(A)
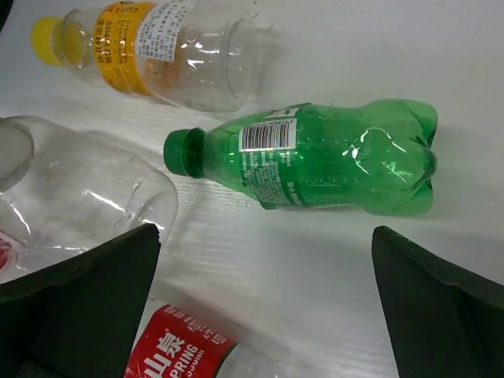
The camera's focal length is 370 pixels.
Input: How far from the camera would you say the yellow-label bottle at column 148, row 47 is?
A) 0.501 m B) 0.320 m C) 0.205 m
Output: C
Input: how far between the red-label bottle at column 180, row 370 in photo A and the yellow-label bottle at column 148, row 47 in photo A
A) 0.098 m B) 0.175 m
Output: B
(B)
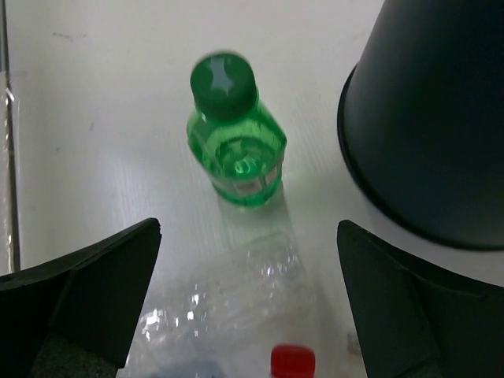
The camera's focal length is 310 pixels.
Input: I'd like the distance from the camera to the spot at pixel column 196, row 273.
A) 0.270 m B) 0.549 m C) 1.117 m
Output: A
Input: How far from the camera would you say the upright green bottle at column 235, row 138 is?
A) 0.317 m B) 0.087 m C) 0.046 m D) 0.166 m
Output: D
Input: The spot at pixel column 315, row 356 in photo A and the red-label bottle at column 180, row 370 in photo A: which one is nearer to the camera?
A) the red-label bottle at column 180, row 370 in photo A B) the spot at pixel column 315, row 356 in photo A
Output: A
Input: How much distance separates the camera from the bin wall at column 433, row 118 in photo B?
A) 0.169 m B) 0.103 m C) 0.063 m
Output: A
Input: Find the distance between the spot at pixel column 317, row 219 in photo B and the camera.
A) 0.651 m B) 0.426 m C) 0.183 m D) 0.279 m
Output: D
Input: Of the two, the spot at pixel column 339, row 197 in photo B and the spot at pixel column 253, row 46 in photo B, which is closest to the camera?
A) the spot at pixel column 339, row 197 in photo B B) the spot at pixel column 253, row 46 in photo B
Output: A
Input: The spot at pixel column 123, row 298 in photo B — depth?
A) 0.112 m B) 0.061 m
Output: A
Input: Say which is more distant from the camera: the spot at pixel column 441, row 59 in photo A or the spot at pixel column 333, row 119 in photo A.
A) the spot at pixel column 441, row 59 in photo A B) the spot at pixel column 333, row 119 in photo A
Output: A
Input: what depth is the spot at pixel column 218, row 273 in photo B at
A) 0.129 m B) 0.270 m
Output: B
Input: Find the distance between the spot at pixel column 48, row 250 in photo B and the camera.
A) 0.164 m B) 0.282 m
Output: B
